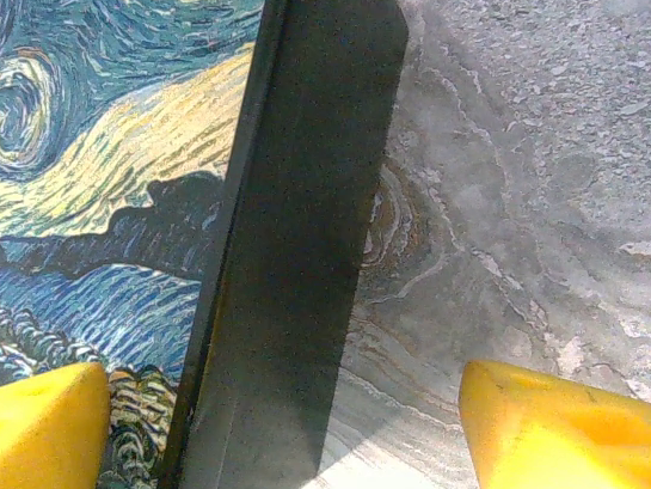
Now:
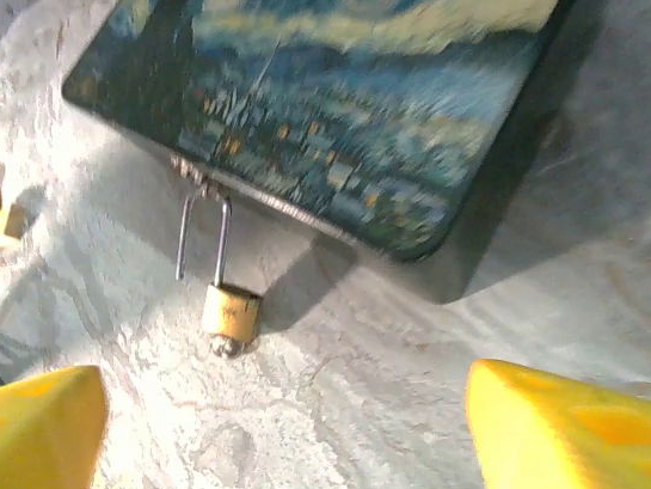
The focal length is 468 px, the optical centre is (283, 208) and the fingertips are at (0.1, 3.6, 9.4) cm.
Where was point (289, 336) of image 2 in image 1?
out of view
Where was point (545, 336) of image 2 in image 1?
out of view
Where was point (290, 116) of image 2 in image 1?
out of view
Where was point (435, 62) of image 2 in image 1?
[101, 252]
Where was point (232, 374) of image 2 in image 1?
out of view
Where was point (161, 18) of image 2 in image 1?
out of view
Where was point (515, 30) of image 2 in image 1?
[192, 177]
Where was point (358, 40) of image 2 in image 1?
[11, 213]
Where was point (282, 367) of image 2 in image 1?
out of view
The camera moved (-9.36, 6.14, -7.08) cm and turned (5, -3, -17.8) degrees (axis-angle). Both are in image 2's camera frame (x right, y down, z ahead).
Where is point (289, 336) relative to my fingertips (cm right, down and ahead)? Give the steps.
Match in image 1: out of view, so can't triangulate
Estimated depth ~ 25.1 cm
Right of the camera = (x - centre x) * depth / focal length = (289 - 283) * 25.1 / 468 = 0.3 cm
Down from the camera = (y - centre y) * depth / focal length = (336 - 208) * 25.1 / 468 = 6.9 cm
From the fingertips = (right, down, depth) - fingertips = (0.3, 6.9, 25.1) - (0.1, 3.6, 9.4) = (0.2, 3.3, 15.7) cm
Would closing now pinch that exact spot? no
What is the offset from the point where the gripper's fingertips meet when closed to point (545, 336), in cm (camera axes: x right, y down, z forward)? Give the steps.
Match in image 1: out of view, so can't triangulate
Estimated depth ~ 20.0 cm
Right of the camera = (x - centre x) * depth / focal length = (545 - 283) * 20.0 / 468 = 11.2 cm
Down from the camera = (y - centre y) * depth / focal length = (336 - 208) * 20.0 / 468 = 5.5 cm
From the fingertips = (right, down, depth) - fingertips = (11.2, 5.5, 20.0) - (0.1, 3.6, 9.4) = (11.1, 1.9, 10.6) cm
Would closing now pinch that exact spot? no
